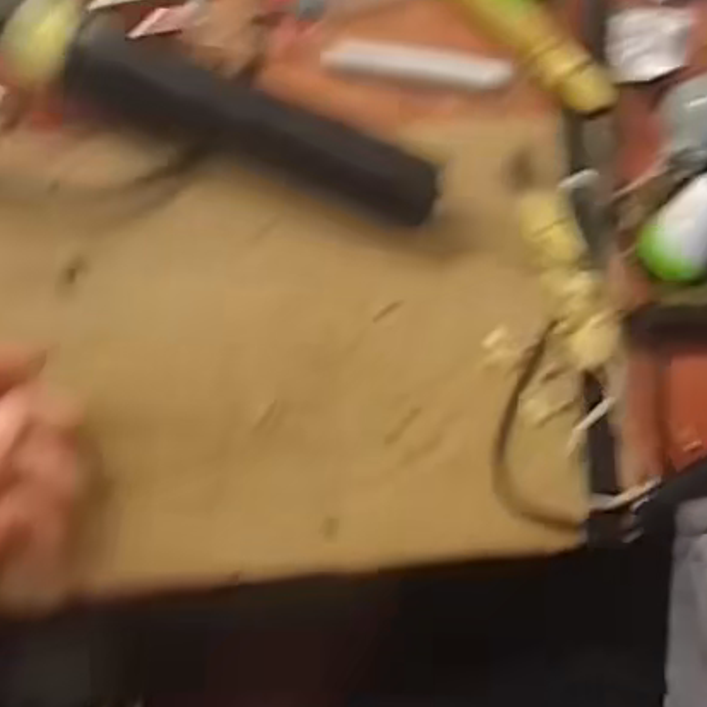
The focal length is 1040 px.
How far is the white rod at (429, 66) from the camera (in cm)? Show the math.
Edges: (319, 53), (512, 79)
Real span ≈ 8.9 cm
Span in the image = √((512 − 319)² + (79 − 53)²) = 195 px
Distance from the camera = focal length × real span / span in the image = 1040 × 8.9 / 195 = 47.5 cm
